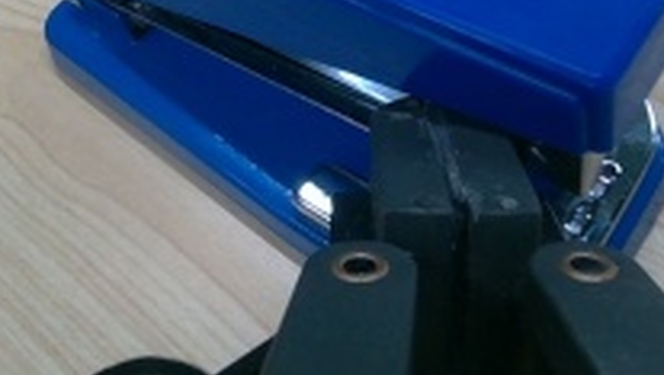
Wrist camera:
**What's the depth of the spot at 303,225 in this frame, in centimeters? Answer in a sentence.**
Relative to the camera, the spot at 303,225 sits at a depth of 10.7 centimeters.

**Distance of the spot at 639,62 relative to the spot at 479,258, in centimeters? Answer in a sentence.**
Measured point to point, the spot at 479,258 and the spot at 639,62 are 2.7 centimeters apart.

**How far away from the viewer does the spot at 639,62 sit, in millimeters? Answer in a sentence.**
The camera is separated from the spot at 639,62 by 72 millimeters.

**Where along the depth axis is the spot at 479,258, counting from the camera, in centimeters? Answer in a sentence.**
Looking through the camera, the spot at 479,258 is about 7.7 centimeters away.

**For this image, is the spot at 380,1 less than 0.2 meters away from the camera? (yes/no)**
Yes

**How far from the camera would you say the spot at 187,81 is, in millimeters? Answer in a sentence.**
The estimated depth of the spot at 187,81 from the camera is 144 millimeters.

